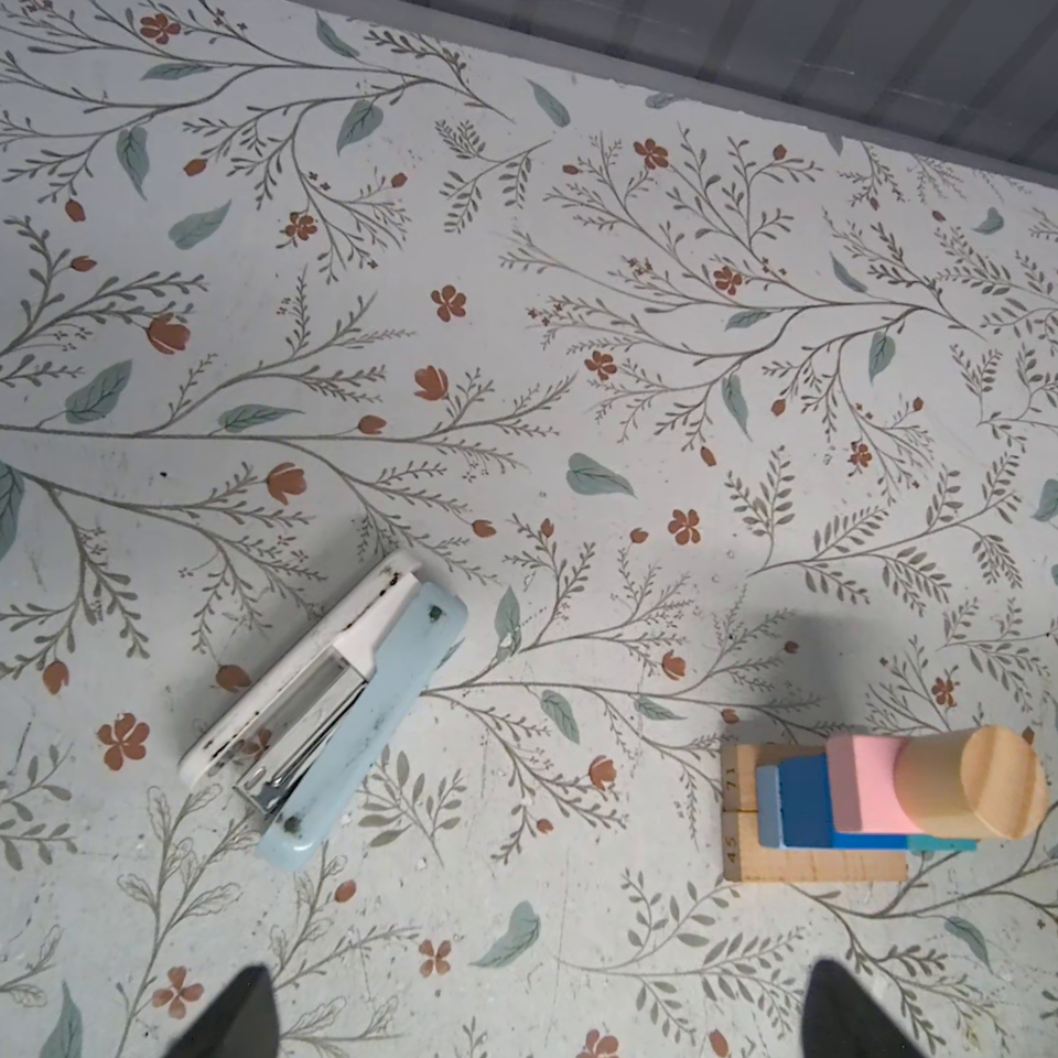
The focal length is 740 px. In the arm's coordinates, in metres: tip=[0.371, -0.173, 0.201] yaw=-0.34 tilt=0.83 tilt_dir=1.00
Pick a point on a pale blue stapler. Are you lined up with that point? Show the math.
Pale blue stapler: pixel (291, 749)
Where the gripper would land if lowered vertically: (403, 916)
Offset right in the picture ≈ -0.042 m
Offset up in the picture ≈ 0.049 m
Picture right, in the arm's axes = (cos(yaw), sin(yaw)) = (cos(-0.34), sin(-0.34)) = (0.943, -0.333)
Picture up, in the arm's axes = (-sin(yaw), cos(yaw)) = (0.333, 0.943)
Move = offset right × picture right + offset up × picture up = -0.042 × (0.943, -0.333) + 0.049 × (0.333, 0.943) = (-0.023, 0.060) m
Goal = tip + move = (0.371, -0.173) + (-0.023, 0.060) = (0.348, -0.113) m
Length of the move = √((-0.023)² + 0.060²) = 0.064 m
Lined up (within 0.02 m)? 0.064 ≥ 0.02, so no
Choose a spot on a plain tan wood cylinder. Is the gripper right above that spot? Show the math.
Plain tan wood cylinder: pixel (974, 772)
Where the gripper would land if lowered vertically: (403, 916)
Offset right in the picture ≈ 0.154 m
Offset up in the picture ≈ 0.039 m
Picture right, in the arm's axes = (cos(yaw), sin(yaw)) = (cos(-0.34), sin(-0.34)) = (0.943, -0.333)
Picture up, in the arm's axes = (-sin(yaw), cos(yaw)) = (0.333, 0.943)
Move = offset right × picture right + offset up × picture up = 0.154 × (0.943, -0.333) + 0.039 × (0.333, 0.943) = (0.158, -0.015) m
Goal = tip + move = (0.371, -0.173) + (0.158, -0.015) = (0.529, -0.188) m
Length of the move = √(0.158² + (-0.015)²) = 0.159 m
Lined up (within 0.02 m)? 0.159 ≥ 0.02, so no
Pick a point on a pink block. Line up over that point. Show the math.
Pink block: pixel (857, 754)
Where the gripper would land if lowered vertically: (403, 916)
Offset right in the picture ≈ 0.137 m
Offset up in the picture ≈ 0.047 m
Picture right, in the arm's axes = (cos(yaw), sin(yaw)) = (cos(-0.34), sin(-0.34)) = (0.943, -0.333)
Picture up, in the arm's axes = (-sin(yaw), cos(yaw)) = (0.333, 0.943)
Move = offset right × picture right + offset up × picture up = 0.137 × (0.943, -0.333) + 0.047 × (0.333, 0.943) = (0.145, -0.001) m
Goal = tip + move = (0.371, -0.173) + (0.145, -0.001) = (0.516, -0.174) m
Length of the move = √(0.145² + (-0.001)²) = 0.145 m
Lined up already (within 0.02 m)? 0.145 ≥ 0.02, so no
